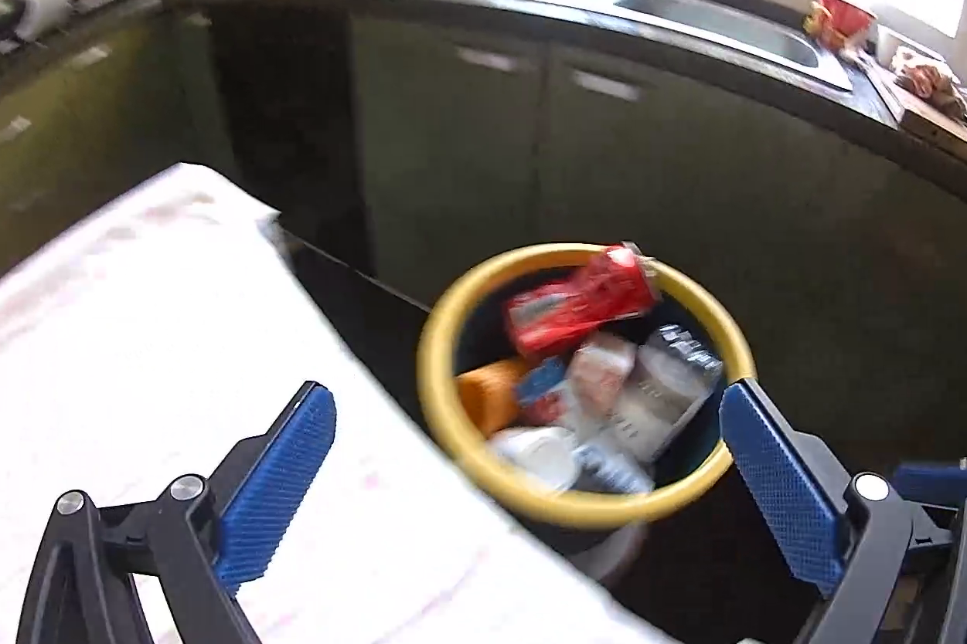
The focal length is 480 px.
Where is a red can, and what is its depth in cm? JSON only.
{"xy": [587, 301], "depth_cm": 33.5}
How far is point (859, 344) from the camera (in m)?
0.580
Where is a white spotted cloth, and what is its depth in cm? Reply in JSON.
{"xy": [124, 367], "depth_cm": 21.0}
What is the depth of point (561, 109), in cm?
63.2
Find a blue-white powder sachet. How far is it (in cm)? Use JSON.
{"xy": [545, 390], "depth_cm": 32.5}
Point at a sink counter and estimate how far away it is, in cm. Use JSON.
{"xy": [680, 4], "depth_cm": 79.9}
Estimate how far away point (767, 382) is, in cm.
71.0
